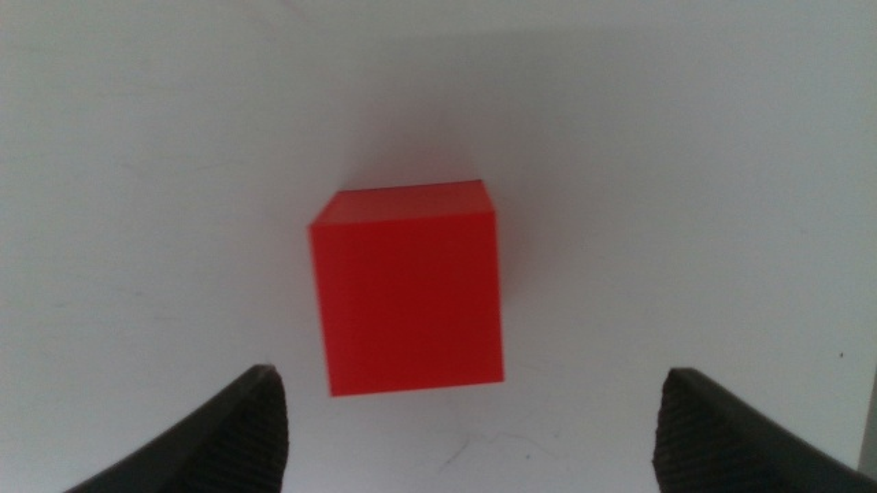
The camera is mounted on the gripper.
Operator: Which direction and how far sideways to align the fingertips with the red cube (mm)?
Robot: left by 15
Operator: What's the along-axis gap between the gripper tips and the red cube (mm)? Just the number.
Robot: 46
Operator: How much up-down offset separates the red cube from the TCP's approach line in the tool frame (mm)?
Robot: up by 4
